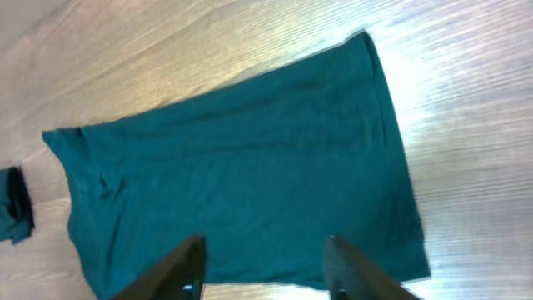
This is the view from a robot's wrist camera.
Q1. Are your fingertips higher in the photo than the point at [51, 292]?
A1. Yes.

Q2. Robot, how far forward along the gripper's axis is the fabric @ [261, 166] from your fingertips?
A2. The fabric @ [261, 166] is 26.8 cm ahead.

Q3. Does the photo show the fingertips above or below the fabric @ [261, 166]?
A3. In the photo, the fingertips are below the fabric @ [261, 166].

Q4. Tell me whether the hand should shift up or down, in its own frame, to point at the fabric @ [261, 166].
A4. For pointing at the fabric @ [261, 166], the required vertical shift in the gripper's own frame is down.

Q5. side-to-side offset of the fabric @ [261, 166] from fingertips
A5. 0.5 cm to the left to line up with the fabric @ [261, 166].

